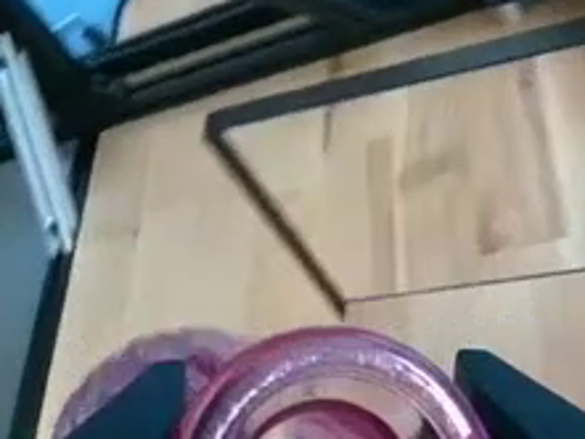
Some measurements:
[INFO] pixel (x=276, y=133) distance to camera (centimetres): 56.5
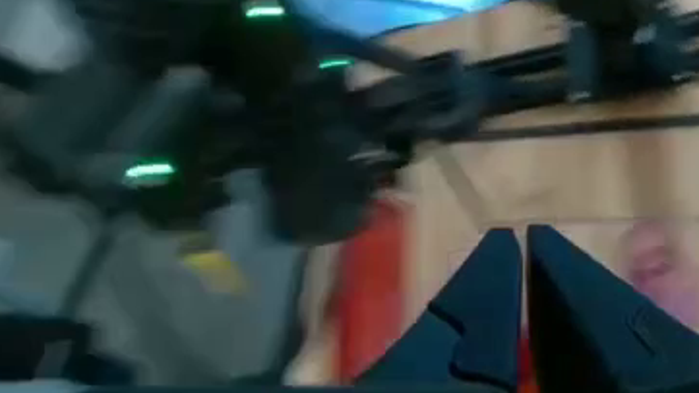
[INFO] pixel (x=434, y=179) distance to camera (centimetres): 69.1
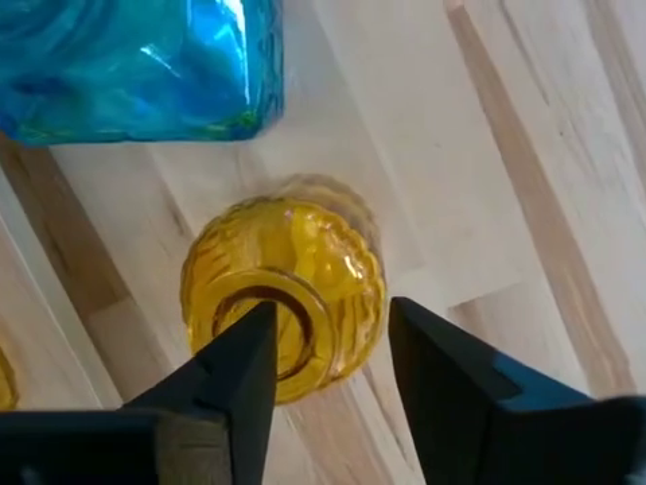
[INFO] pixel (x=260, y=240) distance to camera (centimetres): 11.5
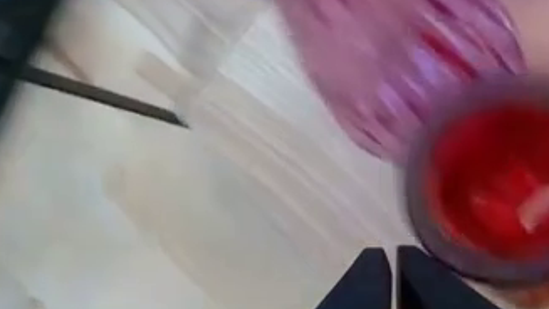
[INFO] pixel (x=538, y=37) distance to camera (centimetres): 19.2
